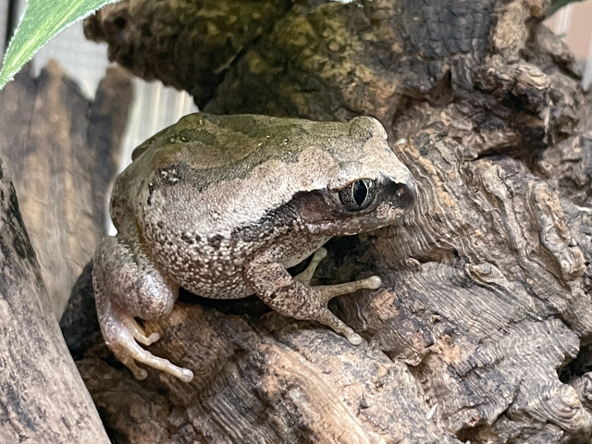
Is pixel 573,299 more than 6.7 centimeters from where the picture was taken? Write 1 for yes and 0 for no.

1

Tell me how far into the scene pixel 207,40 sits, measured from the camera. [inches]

Around 6.1 inches

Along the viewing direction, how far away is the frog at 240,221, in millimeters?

Around 121 millimeters

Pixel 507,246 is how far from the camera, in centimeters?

Around 12.2 centimeters

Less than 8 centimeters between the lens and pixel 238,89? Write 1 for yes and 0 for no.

0

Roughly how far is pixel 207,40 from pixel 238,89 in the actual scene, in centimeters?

Around 1.2 centimeters

